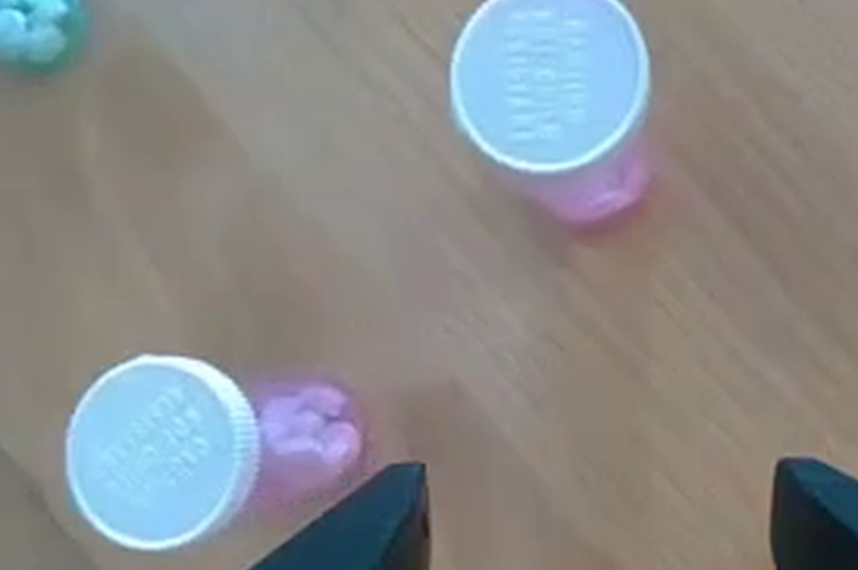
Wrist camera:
### Planning a pinch grasp on the white cap at pixel [164, 421]: how wide is it? Give it in centimeters. A rough figure will do. Leave out the unit.
3

### How distant is the white-capped pink bottle at pixel [552, 76] from the white cap at pixel [164, 421]? Give it in centimeters. A rough figure will do. Leave out the unit.
7

### How far away does the white cap at pixel [164, 421] sit from the point where this was shot? Give it in centimeters. A rough figure will do. Leave out the unit.
14

